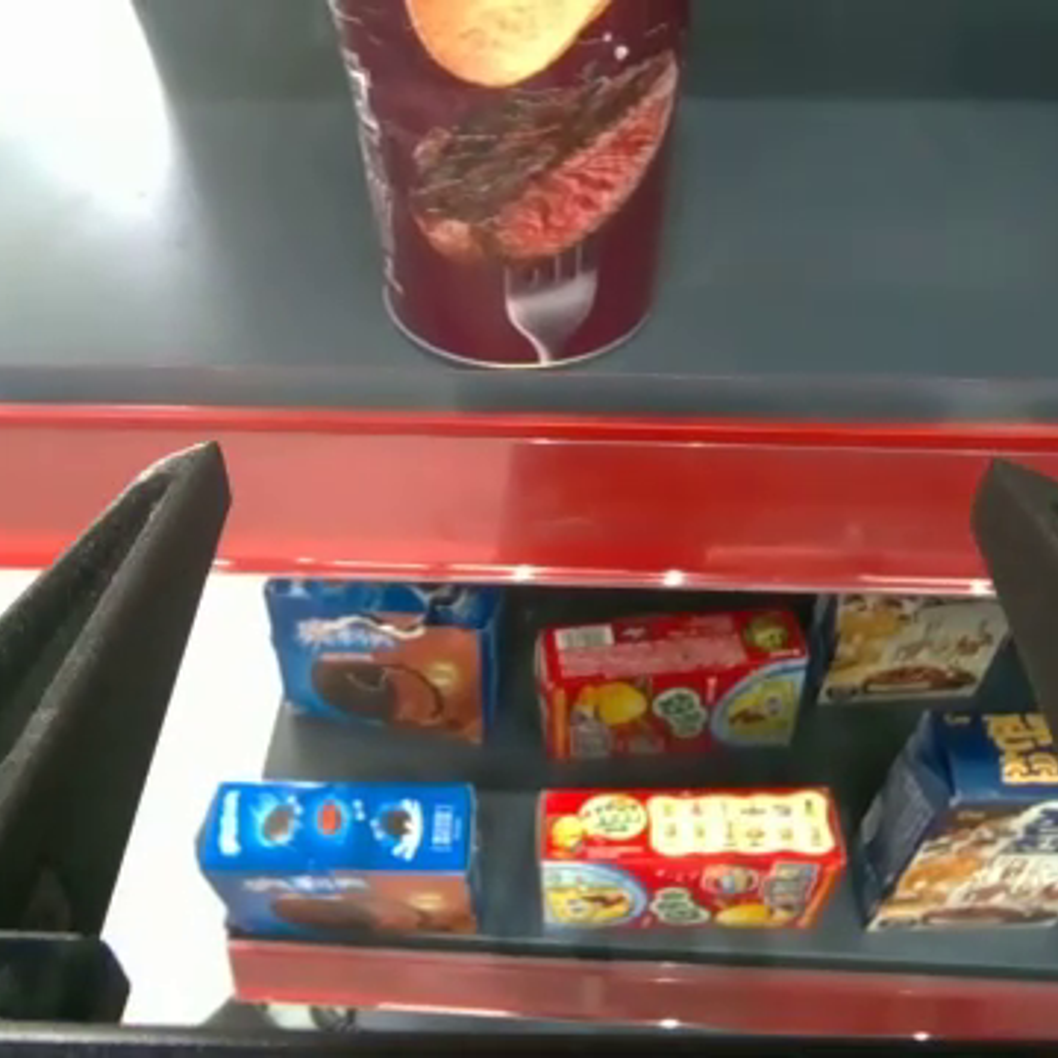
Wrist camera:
how long is the cookie box at (662, 856)
13.3 centimetres
In this picture, how far from the camera is the maroon can?
15.3 centimetres
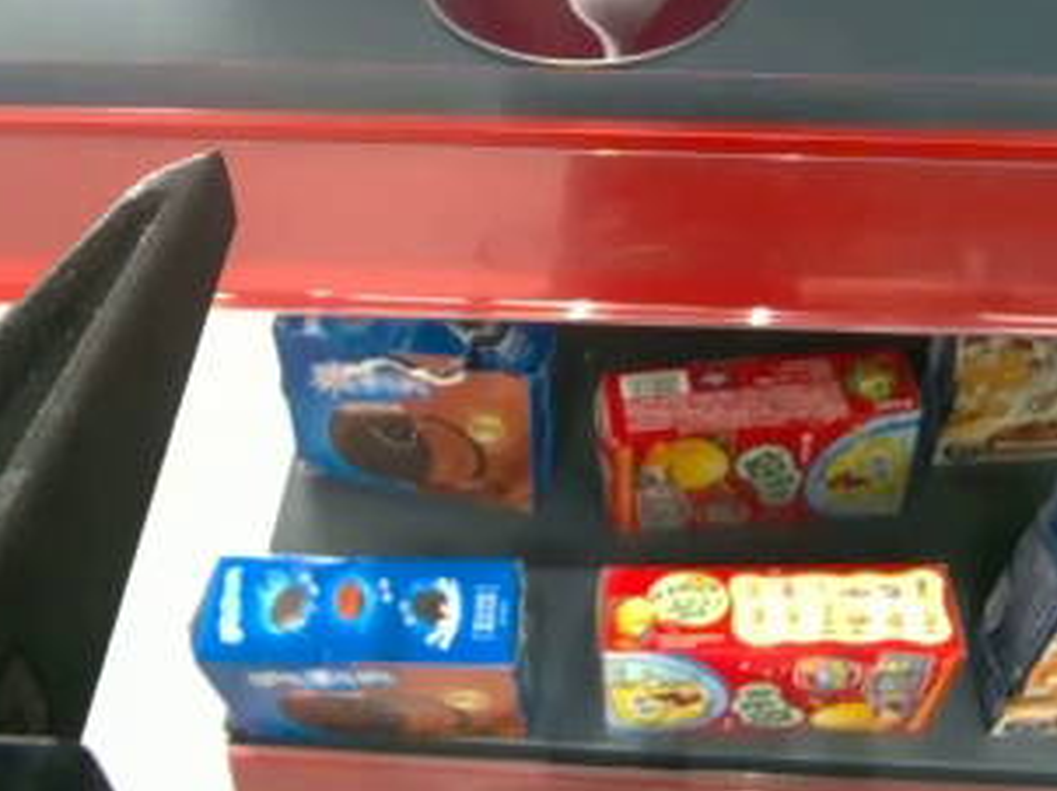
In this picture, how far from the camera is the cookie box at (743, 645)?
42.2 centimetres
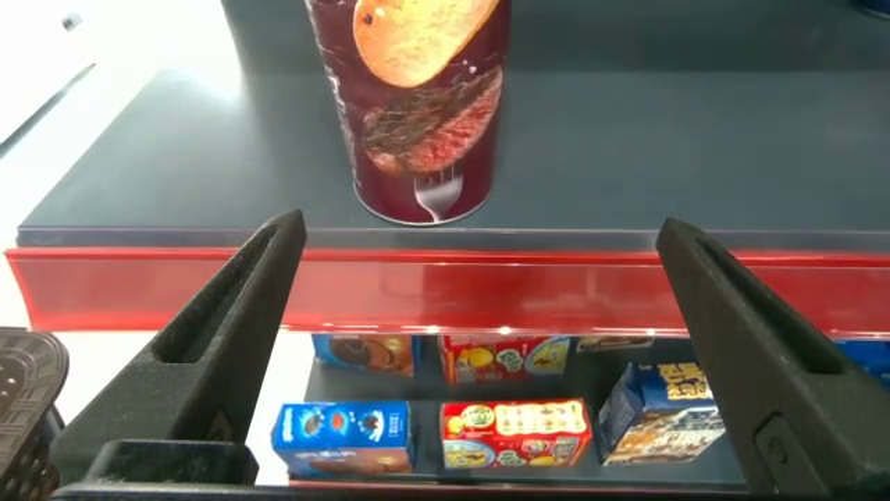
In this picture, how far from the camera is the maroon can?
12.7 centimetres
